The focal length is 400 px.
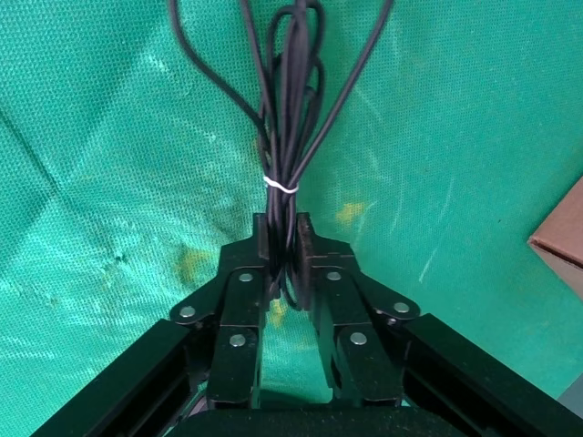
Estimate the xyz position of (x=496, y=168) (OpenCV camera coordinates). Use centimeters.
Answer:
(10.5, -2.6, 21.4)

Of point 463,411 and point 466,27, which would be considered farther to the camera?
point 466,27

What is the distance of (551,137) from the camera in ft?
0.723

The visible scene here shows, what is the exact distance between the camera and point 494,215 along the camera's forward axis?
230 millimetres

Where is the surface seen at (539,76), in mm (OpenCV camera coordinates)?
(117, -67, 197)

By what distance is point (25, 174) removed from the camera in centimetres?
12.1

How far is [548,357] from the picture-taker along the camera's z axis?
0.343 metres

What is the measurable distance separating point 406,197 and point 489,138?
0.166ft

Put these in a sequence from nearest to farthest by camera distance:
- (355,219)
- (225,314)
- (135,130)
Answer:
(225,314)
(135,130)
(355,219)

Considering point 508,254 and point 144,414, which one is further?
point 508,254

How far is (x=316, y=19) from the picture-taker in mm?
138

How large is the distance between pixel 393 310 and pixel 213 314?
0.045 metres

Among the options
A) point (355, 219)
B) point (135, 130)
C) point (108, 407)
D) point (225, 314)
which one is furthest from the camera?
point (355, 219)

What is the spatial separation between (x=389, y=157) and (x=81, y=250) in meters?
0.133

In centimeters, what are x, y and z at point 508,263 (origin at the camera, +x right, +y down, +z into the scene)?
(13.3, 2.8, 25.6)

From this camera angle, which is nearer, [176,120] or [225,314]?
[225,314]

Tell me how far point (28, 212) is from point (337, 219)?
0.123m

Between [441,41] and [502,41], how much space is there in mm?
33

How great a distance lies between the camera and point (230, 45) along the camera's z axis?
0.131 metres

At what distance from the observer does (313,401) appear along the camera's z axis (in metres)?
0.233

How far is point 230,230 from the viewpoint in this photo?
0.530 ft

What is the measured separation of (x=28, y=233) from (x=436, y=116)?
0.171 m

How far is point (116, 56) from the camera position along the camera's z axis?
0.118m
